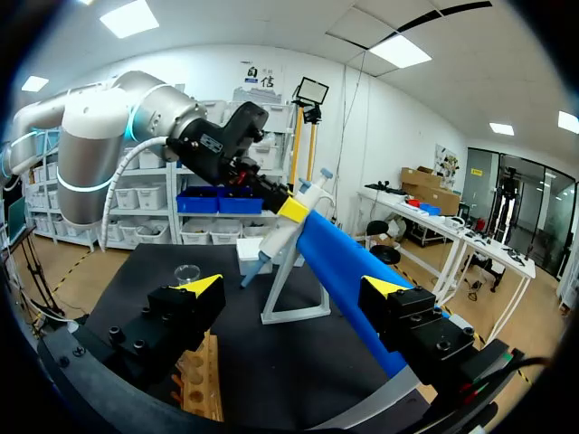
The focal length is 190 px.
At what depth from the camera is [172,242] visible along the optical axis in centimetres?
172.5

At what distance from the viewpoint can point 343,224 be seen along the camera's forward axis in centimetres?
285.9

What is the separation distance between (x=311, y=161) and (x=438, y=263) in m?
2.278

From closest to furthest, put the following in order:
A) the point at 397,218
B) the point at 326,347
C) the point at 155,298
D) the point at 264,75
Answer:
1. the point at 155,298
2. the point at 326,347
3. the point at 264,75
4. the point at 397,218

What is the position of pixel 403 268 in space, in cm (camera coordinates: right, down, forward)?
(135.3, 70.3, 200.7)

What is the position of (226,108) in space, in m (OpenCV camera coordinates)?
(-0.662, -1.022, 1.612)

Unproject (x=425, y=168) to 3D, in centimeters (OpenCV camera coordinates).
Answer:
(254.8, -82.2, 297.9)

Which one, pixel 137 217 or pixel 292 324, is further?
pixel 137 217

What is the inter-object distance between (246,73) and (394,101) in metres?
2.413

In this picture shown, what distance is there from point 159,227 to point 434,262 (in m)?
3.551

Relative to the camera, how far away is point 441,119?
9.732ft

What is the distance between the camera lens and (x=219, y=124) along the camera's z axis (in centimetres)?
154.9

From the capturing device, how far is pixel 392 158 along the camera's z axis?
110.46 inches

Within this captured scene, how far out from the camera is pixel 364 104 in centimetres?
241.0

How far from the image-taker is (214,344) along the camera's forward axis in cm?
28.0

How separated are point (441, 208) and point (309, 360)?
312.6 centimetres

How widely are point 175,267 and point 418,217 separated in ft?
6.045

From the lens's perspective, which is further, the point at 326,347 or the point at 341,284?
the point at 326,347

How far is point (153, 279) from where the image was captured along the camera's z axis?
0.427m

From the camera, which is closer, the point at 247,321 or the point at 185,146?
the point at 185,146

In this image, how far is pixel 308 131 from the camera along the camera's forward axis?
2.257 metres

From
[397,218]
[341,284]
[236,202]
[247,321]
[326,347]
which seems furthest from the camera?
[397,218]

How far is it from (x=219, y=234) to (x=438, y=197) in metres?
3.017
